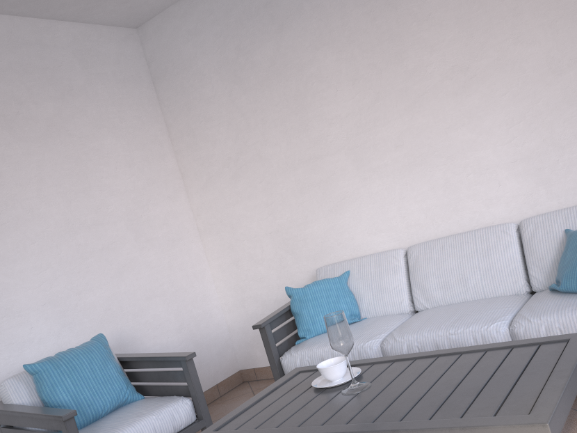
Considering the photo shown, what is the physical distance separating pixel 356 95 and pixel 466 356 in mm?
2111

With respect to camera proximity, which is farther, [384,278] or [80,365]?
[384,278]

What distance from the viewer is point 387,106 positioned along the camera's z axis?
149 inches

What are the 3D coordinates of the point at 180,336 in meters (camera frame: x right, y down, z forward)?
(-0.78, 0.87, 4.44)

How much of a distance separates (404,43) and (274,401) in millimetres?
2283

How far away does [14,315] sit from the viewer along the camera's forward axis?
11.5 feet

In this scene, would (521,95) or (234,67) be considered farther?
(234,67)

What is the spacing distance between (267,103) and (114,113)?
3.71 feet

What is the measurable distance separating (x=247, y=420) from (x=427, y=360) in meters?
0.71

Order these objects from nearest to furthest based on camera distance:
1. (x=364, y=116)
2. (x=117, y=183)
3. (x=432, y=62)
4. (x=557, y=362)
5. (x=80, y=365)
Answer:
(x=557, y=362) < (x=80, y=365) < (x=432, y=62) < (x=364, y=116) < (x=117, y=183)

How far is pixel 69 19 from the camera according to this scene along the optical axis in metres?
4.29

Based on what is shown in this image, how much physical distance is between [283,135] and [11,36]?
6.10ft

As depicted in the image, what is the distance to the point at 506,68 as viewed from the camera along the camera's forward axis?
338 centimetres

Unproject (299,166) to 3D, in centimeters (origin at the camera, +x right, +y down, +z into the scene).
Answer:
(8, -34, 422)

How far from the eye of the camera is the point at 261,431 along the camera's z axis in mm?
2070

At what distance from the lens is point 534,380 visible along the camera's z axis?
1.81 metres

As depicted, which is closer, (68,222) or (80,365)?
(80,365)

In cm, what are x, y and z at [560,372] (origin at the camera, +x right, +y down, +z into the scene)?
(79, 45, 180)

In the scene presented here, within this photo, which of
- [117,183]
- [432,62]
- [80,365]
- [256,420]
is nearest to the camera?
[256,420]

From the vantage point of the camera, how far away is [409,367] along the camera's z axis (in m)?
2.31

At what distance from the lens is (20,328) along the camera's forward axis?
3510 millimetres

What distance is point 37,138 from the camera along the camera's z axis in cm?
390

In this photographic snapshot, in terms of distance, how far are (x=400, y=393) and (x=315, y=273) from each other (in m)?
2.26
